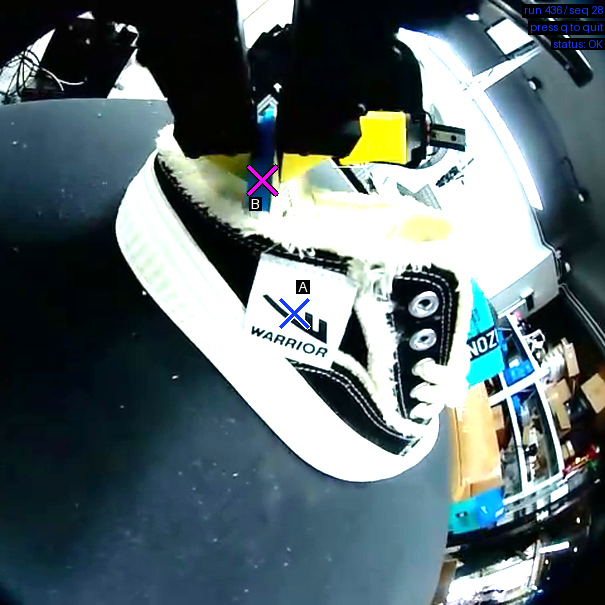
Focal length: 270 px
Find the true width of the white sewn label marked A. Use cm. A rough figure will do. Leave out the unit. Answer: 4
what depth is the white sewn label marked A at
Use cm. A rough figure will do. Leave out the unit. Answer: 9
